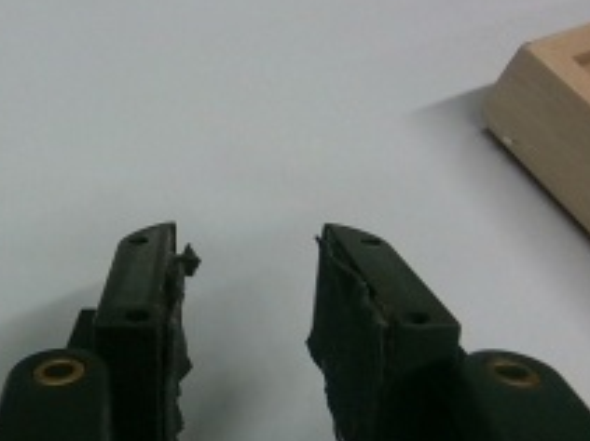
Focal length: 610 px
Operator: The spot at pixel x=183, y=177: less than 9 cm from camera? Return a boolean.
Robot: false
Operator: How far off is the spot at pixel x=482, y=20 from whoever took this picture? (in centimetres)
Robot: 22.7
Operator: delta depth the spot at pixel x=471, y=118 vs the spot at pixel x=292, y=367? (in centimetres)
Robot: 6.3
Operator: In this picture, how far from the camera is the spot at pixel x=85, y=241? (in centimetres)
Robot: 13.8
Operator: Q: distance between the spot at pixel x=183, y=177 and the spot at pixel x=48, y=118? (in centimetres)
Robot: 4.1
